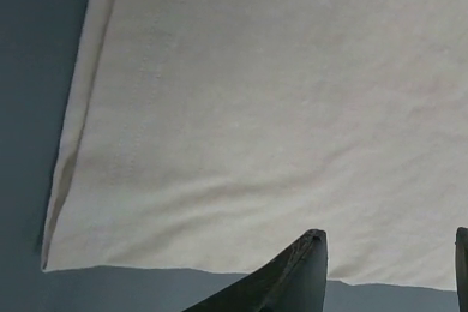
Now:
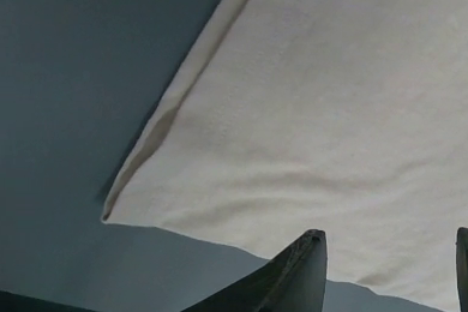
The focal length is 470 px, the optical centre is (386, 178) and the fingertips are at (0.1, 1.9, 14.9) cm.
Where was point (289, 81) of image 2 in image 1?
[178, 100]
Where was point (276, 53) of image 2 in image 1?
[153, 77]
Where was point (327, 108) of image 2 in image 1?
[227, 117]
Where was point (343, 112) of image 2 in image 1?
[246, 117]
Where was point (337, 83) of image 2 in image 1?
[228, 91]
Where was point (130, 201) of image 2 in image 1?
[64, 247]
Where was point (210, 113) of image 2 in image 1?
[111, 148]
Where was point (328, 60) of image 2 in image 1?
[209, 71]
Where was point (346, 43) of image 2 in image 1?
[221, 51]
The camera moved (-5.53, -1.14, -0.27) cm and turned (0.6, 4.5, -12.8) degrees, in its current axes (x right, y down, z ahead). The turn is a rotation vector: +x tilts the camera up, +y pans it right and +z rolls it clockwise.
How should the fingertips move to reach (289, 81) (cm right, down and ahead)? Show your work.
Match in image 1: (178, 100)
Lens distortion: small
Corrected for the turn = (178, 100) rotated by (-0.6, -4.5, 12.8) degrees = (156, 52)
Disparity in x = 156 - 289 = -133 px
Pixels from centre = 156 - 386 = -230 px
Depth = (focal length × move right - pixels from centre × move ahead) / disparity = (470 × (-5.53) - (-230) × (-0.27)) / (-133) = (-2599.1 - 62.1) / (-133) = -2661.2 / (-133) = 20.0 cm
Right of the camera = (x - centre x) × depth / focal length = (289 - 386) × 20.0 / 470 = -4.1 cm
Down from the camera = (y - centre y) × depth / focal length = (81 - 178) × 20.0 / 470 = -4.1 cm
From the fingertips = (right, down, depth) - fingertips = (-4.1, -4.1, 20.0) - (0.1, 1.9, 14.9) = (-4.2, -6.0, 5.1) cm
Between the fingers? no
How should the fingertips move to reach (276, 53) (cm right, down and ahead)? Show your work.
Match in image 1: (153, 77)
Lens distortion: small
Corrected for the turn = (153, 77) rotated by (-0.6, -4.5, 12.8) degrees = (135, 23)
Disparity in x = 135 - 276 = -141 px
Pixels from centre = 135 - 386 = -251 px
Depth = (focal length × move right - pixels from centre × move ahead) / disparity = (470 × (-5.53) - (-251) × (-0.27)) / (-141) = (-2599.1 - 67.77) / (-141) = -2666.87 / (-141) = 18.9 cm
Right of the camera = (x - centre x) × depth / focal length = (276 - 386) × 18.9 / 470 = -4.4 cm
Down from the camera = (y - centre y) × depth / focal length = (53 - 178) × 18.9 / 470 = -5.0 cm
From the fingertips = (right, down, depth) - fingertips = (-4.4, -5.0, 18.9) - (0.1, 1.9, 14.9) = (-4.5, -6.9, 4.0) cm
Between the fingers? no
